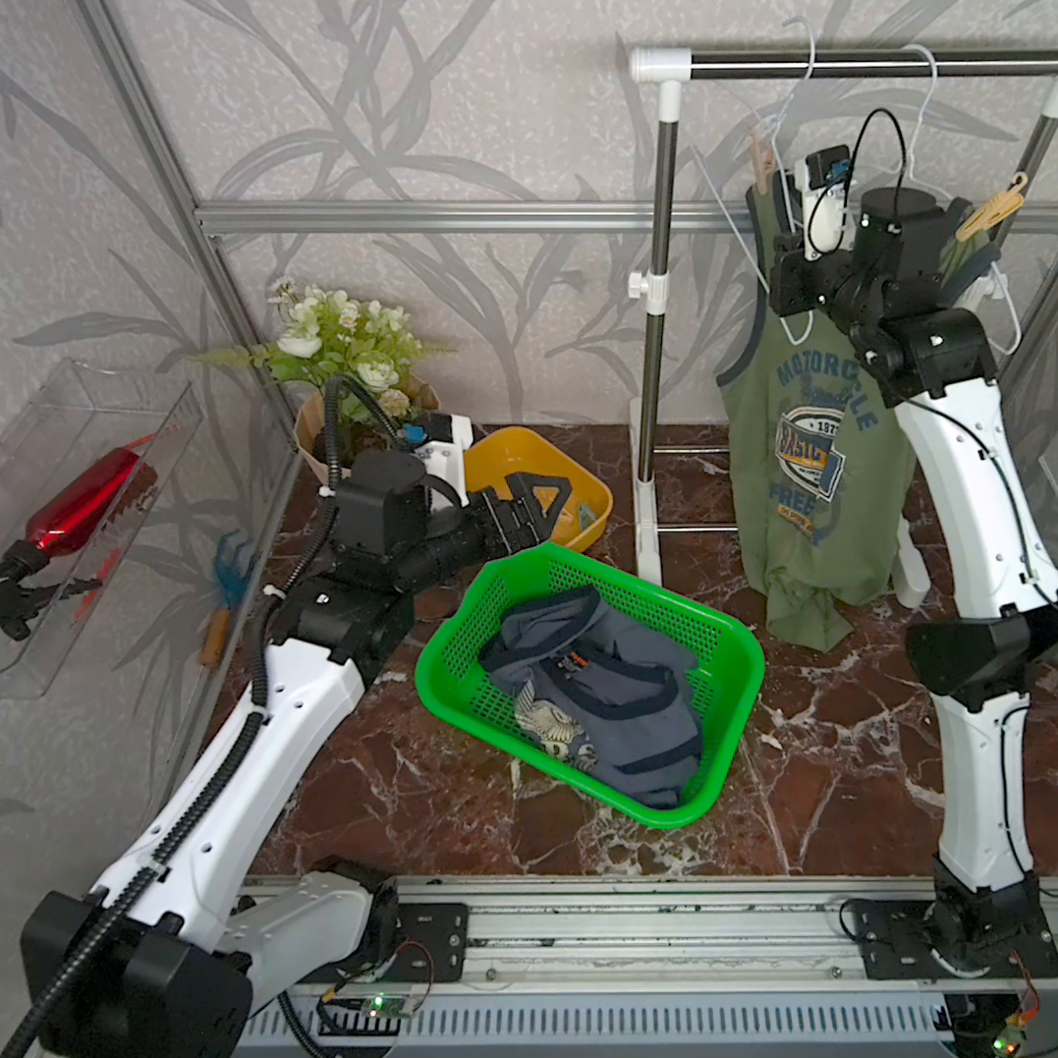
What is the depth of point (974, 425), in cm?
54.9
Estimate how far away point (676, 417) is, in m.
1.23
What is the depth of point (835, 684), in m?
0.94
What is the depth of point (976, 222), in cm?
66.7
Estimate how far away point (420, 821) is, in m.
0.83
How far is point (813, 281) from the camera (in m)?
0.67
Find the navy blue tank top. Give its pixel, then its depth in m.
(614, 696), 0.814 m
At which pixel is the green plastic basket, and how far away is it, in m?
(725, 655), 0.885 m
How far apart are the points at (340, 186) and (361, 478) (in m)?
0.58
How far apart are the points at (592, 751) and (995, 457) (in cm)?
53.1
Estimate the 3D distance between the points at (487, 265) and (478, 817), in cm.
73.2
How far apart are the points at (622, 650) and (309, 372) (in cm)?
53.2
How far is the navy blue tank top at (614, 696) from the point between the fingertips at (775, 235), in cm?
53.3
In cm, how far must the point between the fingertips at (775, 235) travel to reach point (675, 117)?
16.5
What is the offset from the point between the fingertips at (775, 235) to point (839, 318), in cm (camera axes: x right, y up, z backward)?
2.7, -11.8, 12.5
